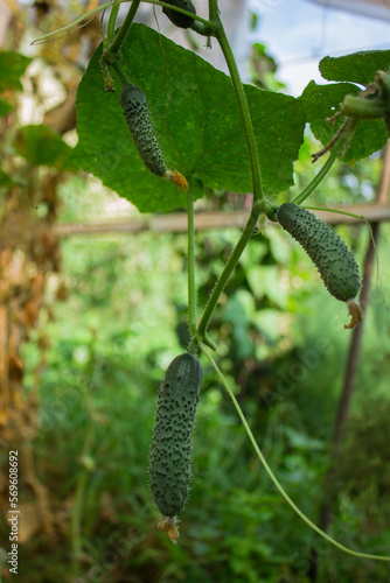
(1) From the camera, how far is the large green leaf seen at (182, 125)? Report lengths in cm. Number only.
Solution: 49.8
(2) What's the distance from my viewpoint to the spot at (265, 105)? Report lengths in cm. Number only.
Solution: 47.9
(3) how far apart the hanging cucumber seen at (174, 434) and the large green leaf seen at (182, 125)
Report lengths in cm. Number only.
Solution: 20.1
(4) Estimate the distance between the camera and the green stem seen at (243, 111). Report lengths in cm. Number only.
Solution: 40.9
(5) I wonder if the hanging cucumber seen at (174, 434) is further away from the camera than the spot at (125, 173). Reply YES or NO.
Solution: NO
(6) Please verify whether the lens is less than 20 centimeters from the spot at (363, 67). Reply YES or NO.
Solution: NO
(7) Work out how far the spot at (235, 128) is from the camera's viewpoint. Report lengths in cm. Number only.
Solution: 49.7
